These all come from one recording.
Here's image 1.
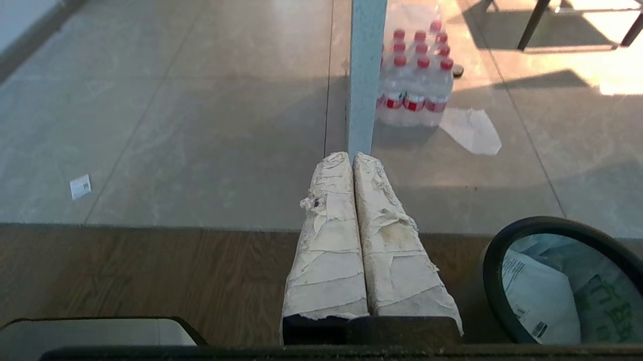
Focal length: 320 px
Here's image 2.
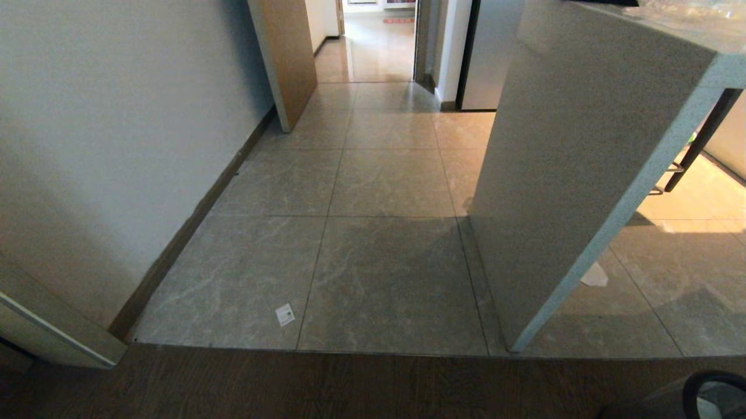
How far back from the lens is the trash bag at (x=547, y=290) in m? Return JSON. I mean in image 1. {"answer_m": 0.491}
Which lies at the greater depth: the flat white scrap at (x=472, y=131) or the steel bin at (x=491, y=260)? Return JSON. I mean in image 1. {"answer": "flat white scrap"}
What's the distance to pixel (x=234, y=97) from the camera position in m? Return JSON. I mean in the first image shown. {"answer_m": 1.108}
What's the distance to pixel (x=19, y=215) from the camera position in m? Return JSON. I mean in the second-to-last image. {"answer_m": 0.846}
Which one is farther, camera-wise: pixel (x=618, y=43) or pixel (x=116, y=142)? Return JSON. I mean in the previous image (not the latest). {"answer": "pixel (x=618, y=43)"}
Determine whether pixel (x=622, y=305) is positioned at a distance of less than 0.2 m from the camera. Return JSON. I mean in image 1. {"answer": false}
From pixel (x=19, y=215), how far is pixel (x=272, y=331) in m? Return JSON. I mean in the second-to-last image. {"answer_m": 0.749}
